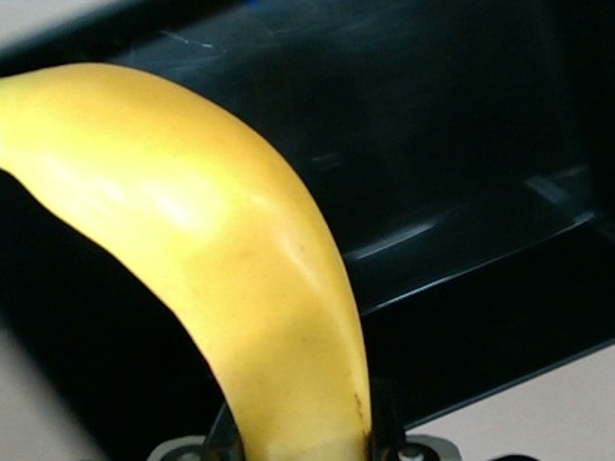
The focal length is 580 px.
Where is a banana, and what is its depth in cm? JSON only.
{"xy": [136, 160], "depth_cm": 10.5}
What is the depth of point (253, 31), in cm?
31.3
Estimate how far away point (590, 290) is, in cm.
34.3
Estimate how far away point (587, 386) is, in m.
0.445
